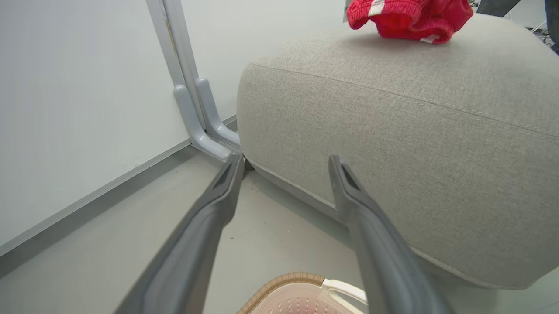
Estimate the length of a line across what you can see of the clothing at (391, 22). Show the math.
Physical size ≈ 14.8 cm
Opposite edges: (348, 22), (465, 22)
Size in the image = 465 − 348 = 117 px
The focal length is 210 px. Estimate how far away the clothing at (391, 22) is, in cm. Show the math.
Depth = focal length × physical size ÷ size in the image = 210 × 14.8 ÷ 117 = 26.6 cm
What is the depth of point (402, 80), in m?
0.269
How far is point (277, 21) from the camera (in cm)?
77.6
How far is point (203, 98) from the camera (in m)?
0.625
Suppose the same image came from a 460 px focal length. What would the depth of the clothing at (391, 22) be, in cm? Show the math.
Depth = focal length × physical size ÷ size in the image = 460 × 14.8 ÷ 117 = 58.2 cm
